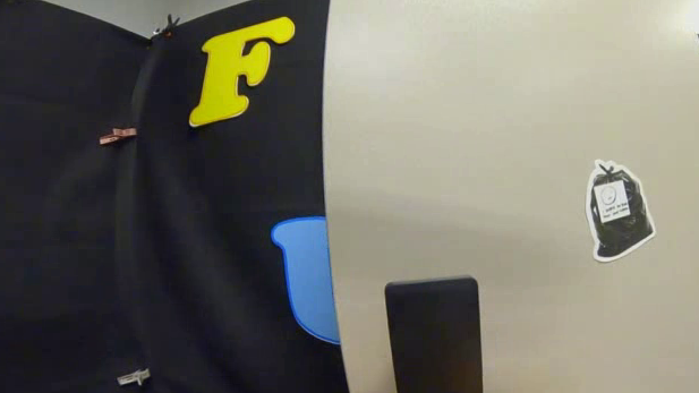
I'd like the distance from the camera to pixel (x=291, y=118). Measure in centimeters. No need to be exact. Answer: The depth is 78cm.
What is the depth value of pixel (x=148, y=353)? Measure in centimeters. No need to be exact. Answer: 85cm from the camera.
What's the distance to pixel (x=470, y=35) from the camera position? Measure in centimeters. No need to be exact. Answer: Roughly 15cm.
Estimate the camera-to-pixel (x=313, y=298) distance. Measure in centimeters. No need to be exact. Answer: About 75cm.
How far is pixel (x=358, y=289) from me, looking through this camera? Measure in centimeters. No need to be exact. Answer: 14cm, roughly.
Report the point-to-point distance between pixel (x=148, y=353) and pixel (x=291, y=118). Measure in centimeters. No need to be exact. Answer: Roughly 80cm in a straight line.
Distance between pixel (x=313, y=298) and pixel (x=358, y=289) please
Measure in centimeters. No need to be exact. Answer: Estimated: 65cm.
